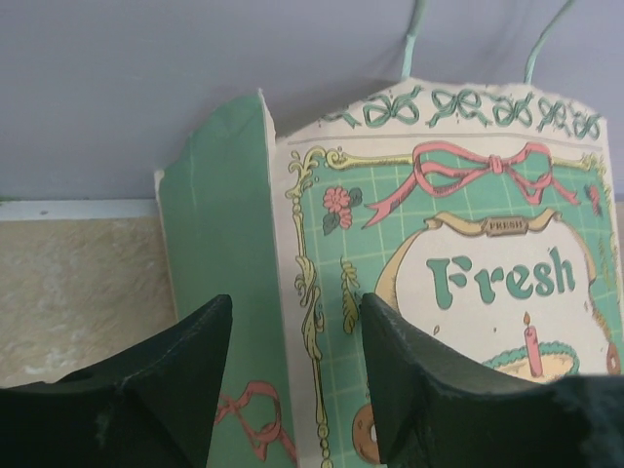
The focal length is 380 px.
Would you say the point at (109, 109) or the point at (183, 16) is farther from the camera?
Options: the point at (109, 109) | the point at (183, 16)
the point at (109, 109)

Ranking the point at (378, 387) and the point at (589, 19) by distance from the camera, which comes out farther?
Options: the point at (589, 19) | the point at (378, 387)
the point at (589, 19)

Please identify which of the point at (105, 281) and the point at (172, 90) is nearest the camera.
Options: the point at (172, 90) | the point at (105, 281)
the point at (172, 90)

